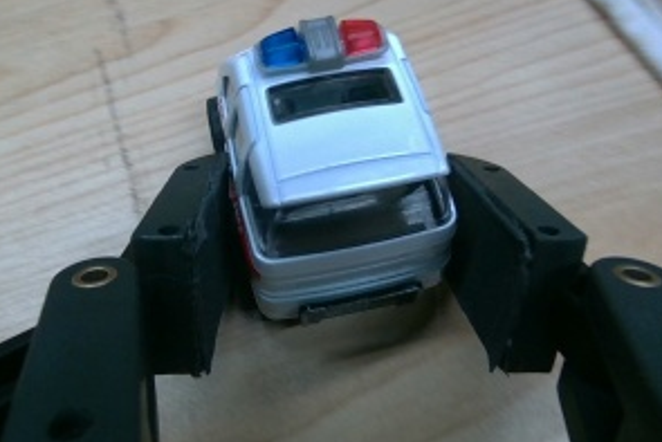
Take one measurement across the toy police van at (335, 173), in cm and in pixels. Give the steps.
Actual size: about 5.5 cm
Opposite edges: (296, 27), (371, 306)
Size in the image = sqrt((371 - 296)^2 + (306 - 27)^2) = 289 px
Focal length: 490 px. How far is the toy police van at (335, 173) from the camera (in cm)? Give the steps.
Depth = focal length * actual size / size in the image = 490 * 5.5 / 289 = 9.3 cm
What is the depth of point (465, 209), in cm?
8.6
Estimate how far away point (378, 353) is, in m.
0.099
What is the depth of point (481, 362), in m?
0.098
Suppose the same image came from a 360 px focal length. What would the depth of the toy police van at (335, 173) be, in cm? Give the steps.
Depth = focal length * actual size / size in the image = 360 * 5.5 / 289 = 6.9 cm
